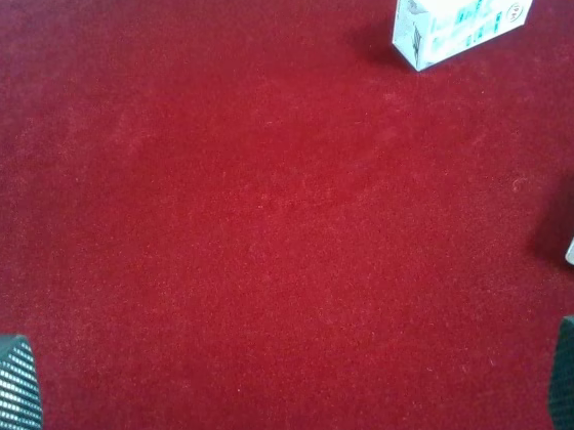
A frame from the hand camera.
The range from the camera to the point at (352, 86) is 0.51 m.
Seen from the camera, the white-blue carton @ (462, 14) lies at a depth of 0.49 m.
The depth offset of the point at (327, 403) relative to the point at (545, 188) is -0.08 m.
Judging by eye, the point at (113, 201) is 0.46 m from the camera.
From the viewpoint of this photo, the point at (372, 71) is 0.52 m away.
